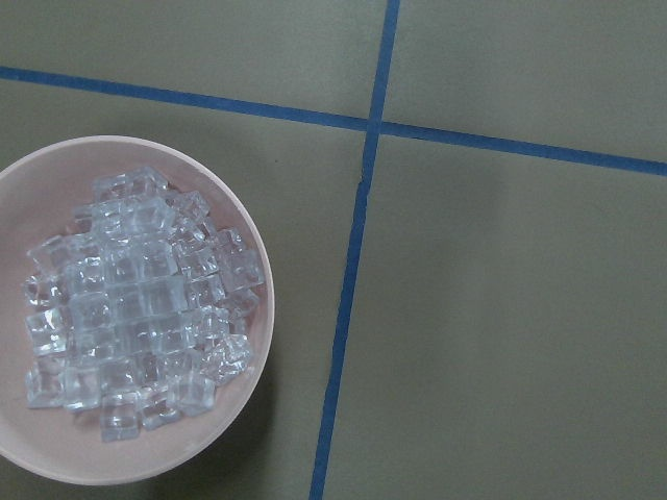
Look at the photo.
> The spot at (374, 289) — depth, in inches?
about 14.7in
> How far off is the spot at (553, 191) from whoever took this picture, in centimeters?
about 37.5cm
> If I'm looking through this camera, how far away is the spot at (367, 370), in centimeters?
about 36.9cm
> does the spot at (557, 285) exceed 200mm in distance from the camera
yes
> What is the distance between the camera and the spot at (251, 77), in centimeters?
about 38.4cm
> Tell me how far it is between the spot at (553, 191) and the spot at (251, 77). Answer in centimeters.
about 25.4cm
